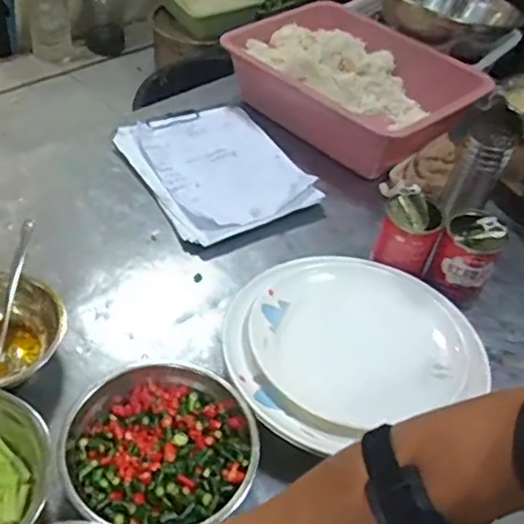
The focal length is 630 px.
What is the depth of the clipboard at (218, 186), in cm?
95.3
